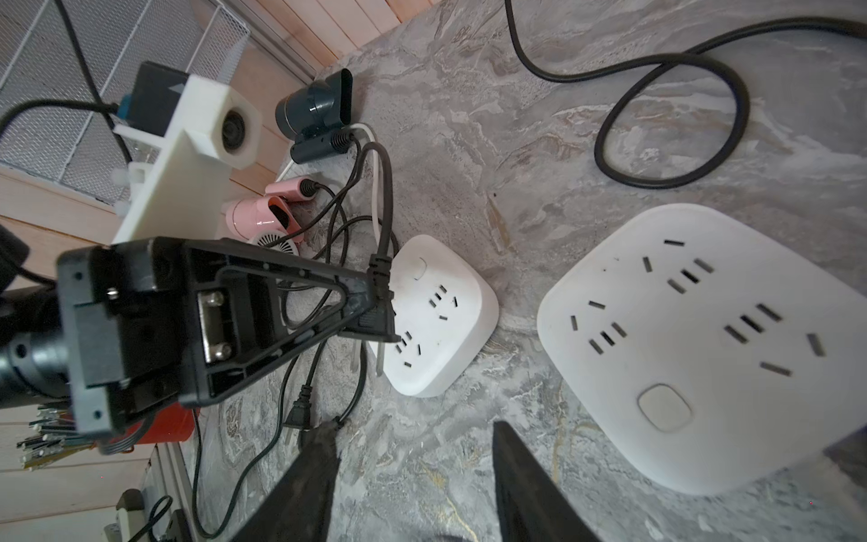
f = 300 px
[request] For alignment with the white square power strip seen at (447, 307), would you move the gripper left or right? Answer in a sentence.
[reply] Horizontally, the white square power strip seen at (447, 307) is offset from the gripper to the right.
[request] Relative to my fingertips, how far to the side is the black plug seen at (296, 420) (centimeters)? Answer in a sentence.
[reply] For the fingers to line up with the black plug seen at (296, 420), the hand should shift 12.2cm left.
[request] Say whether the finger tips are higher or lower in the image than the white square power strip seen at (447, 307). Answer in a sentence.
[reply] In the image, the finger tips appear lower than the white square power strip seen at (447, 307).
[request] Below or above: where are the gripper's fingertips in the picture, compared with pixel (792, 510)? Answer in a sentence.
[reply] In the picture, the gripper's fingertips are above pixel (792, 510).
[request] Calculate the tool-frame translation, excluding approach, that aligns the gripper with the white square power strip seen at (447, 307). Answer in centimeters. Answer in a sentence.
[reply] The in-plane displacement from the gripper axis to the white square power strip seen at (447, 307) amounts to 2.0cm right and 3.0cm down.
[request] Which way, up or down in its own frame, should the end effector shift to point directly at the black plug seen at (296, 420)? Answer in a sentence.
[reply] To aim directly at the black plug seen at (296, 420), the end effector must shift, in its own frame, down.
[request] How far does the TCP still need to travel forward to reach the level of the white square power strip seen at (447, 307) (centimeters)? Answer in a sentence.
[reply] Counting only the direction the gripper points, the white square power strip seen at (447, 307) is ahead of the jaw tips by 11.5cm.
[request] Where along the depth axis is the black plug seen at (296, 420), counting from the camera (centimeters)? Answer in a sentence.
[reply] From the lens, the black plug seen at (296, 420) is about 30.5cm away.
